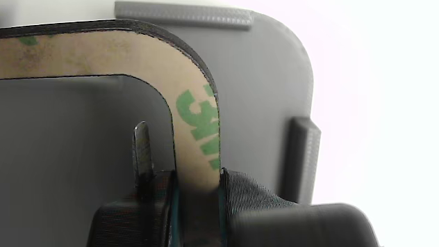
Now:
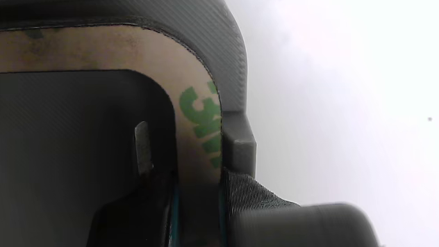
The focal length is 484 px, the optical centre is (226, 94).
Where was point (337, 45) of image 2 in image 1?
[366, 87]
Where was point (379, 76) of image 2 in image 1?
[394, 111]
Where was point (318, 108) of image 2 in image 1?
[350, 132]
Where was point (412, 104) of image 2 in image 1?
[417, 135]
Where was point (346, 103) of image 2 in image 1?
[369, 130]
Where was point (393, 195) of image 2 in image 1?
[400, 206]
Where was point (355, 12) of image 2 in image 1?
[380, 64]
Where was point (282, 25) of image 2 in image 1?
[329, 69]
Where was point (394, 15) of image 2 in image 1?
[407, 68]
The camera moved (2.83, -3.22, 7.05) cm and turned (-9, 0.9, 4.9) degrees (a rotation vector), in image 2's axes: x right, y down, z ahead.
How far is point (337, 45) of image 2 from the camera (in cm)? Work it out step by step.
Match in image 1: (366, 87)
Lens distortion: too large to triangulate
Depth by eye ≈ 19.2 cm
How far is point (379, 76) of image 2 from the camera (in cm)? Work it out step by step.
Match in image 1: (394, 111)
Lens distortion: too large to triangulate
Depth by eye ≈ 19.8 cm
